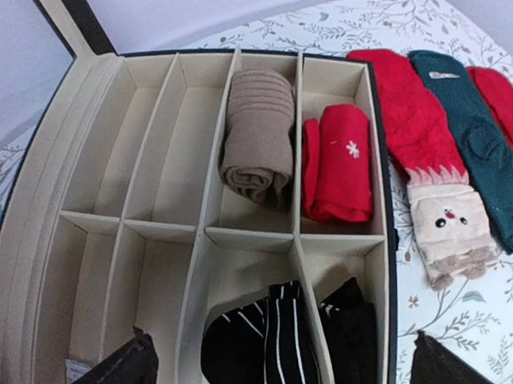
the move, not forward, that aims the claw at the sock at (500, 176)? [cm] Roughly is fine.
Right 22 centimetres, up 0 centimetres.
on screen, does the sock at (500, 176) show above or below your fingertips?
Above.
